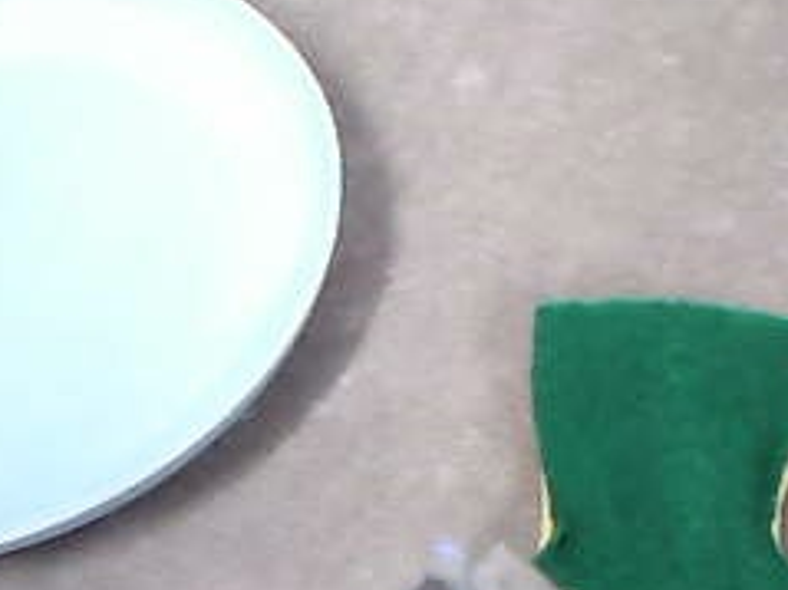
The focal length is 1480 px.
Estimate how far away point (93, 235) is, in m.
0.41
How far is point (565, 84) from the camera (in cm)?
43.3
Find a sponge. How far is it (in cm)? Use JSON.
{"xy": [667, 400], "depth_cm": 33.4}
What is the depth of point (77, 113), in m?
0.43
